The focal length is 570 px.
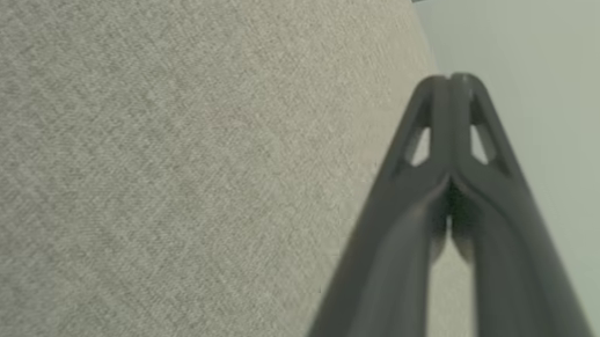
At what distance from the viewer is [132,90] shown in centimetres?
19.4

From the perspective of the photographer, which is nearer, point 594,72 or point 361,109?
point 361,109

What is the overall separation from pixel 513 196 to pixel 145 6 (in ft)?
0.531

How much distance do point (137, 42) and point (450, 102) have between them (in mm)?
136

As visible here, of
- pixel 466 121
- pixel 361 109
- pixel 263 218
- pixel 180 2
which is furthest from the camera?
pixel 361 109

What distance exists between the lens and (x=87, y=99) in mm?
182

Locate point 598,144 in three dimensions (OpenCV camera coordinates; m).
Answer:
(0.477, -0.030, 0.838)

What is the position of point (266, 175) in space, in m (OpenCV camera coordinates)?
(-0.012, 0.002, 0.245)

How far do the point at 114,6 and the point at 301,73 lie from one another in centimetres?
10.2

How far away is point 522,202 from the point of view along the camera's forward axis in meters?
0.070

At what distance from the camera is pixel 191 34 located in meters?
0.215

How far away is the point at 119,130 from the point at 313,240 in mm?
109

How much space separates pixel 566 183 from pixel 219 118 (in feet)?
2.773

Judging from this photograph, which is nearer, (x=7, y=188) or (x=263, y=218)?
(x=7, y=188)

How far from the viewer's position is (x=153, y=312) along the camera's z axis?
19.7cm

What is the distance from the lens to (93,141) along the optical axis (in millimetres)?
183

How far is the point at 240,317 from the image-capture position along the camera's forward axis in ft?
0.745

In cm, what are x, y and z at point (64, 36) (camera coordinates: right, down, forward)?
(-6.7, -3.9, 17.6)

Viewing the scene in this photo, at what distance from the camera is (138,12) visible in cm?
19.7

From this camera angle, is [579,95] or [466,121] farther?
[579,95]

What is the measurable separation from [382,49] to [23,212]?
24.2 cm

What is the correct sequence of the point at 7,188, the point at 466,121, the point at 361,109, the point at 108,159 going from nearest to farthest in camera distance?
the point at 466,121 < the point at 7,188 < the point at 108,159 < the point at 361,109

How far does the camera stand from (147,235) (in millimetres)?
196
